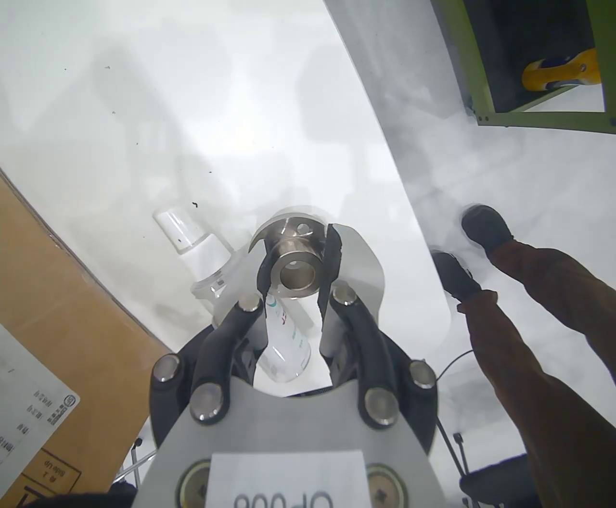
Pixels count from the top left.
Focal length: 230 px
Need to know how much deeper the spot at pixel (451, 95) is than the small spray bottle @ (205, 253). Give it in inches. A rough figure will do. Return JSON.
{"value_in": 19}
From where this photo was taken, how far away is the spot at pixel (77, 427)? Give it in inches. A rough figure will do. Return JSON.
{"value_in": 5}
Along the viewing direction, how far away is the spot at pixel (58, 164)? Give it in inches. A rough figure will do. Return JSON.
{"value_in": 6}
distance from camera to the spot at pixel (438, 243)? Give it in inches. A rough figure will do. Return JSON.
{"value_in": 32}
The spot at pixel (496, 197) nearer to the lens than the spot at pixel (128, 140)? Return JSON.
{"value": false}
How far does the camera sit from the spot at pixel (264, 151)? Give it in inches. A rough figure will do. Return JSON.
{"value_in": 5}
